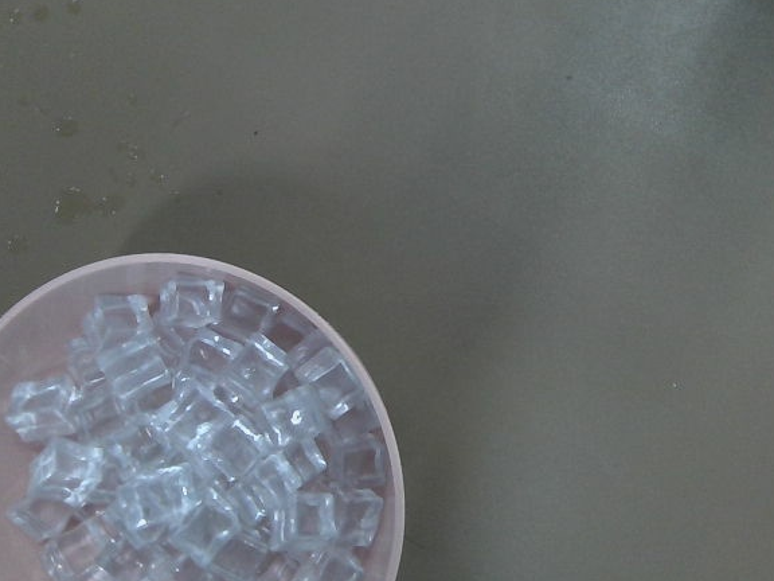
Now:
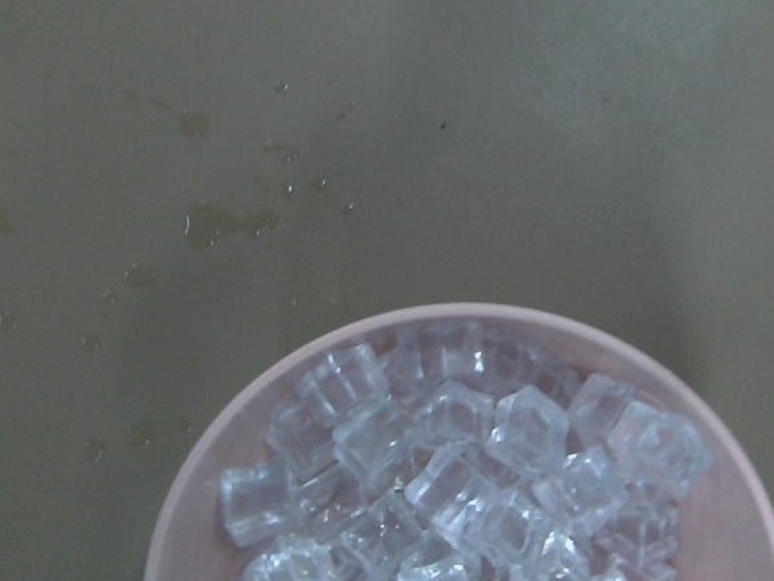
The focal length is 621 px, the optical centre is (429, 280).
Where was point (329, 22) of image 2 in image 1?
[173, 49]
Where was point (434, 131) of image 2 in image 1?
[249, 136]
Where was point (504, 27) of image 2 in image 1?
[309, 55]
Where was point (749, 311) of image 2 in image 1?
[503, 297]
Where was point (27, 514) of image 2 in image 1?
out of view
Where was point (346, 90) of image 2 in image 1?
[182, 103]
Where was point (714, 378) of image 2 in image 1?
[471, 353]
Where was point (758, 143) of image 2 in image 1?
[515, 154]
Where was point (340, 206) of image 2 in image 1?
[172, 194]
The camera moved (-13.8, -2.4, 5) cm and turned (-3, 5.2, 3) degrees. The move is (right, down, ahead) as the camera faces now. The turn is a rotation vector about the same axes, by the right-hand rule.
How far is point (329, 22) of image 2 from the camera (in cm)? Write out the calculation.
Same point in image 1: (173, 49)
Lens distortion: small
With the camera's turn undone = (173, 49) rotated by (3, -5.2, -3) degrees = (84, 16)
Shift in x = 84 - 329 = -245 px
Pixels from centre = 84 - 429 = -345 px
Depth = (focal length * move right - pixels from centre * move ahead) / shift = (621 * (-13.8) - (-345) * 5) / (-245) = (-8569.8 - (-1725)) / (-245) = -6844.8 / (-245) = 27.9 cm
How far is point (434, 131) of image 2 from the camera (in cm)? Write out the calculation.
Same point in image 1: (249, 136)
Lens distortion: small
With the camera's turn undone = (249, 136) rotated by (3, -5.2, -3) degrees = (175, 108)
Shift in x = 175 - 434 = -259 px
Pixels from centre = 175 - 429 = -254 px
Depth = (focal length * move right - pixels from centre * move ahead) / shift = (621 * (-13.8) - (-254) * 5) / (-259) = (-8569.8 - (-1270)) / (-259) = -7299.8 / (-259) = 28.2 cm
